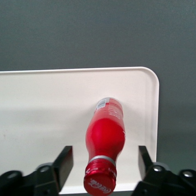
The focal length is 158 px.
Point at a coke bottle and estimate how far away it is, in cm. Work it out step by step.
Position in the image: (105, 141)
Endpoints: (86, 146), (123, 147)
Span in pixels = sqrt((123 - 86)^2 + (147 - 146)^2) = 37 px
Physical span: about 3.8 cm
Distance from the camera = focal length * physical span / span in pixels = 158 * 3.8 / 37 = 16.2 cm
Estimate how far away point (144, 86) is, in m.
0.29
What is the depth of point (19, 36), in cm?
27.2
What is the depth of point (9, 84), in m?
0.29
